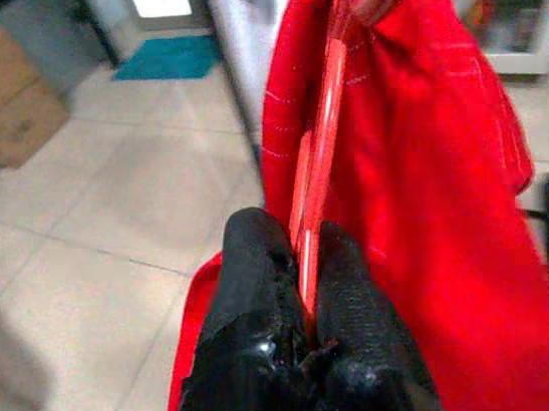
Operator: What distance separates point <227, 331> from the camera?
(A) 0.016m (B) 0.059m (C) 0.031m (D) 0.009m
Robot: (B) 0.059m
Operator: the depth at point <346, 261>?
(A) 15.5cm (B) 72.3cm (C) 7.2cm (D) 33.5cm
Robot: (C) 7.2cm
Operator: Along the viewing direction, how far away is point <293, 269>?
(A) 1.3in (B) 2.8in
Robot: (B) 2.8in
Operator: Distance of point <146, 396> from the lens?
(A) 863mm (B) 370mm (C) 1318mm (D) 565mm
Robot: (A) 863mm
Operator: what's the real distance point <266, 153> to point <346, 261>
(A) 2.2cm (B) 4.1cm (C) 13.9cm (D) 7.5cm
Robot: (B) 4.1cm
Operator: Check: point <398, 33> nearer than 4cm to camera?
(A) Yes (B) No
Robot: (B) No
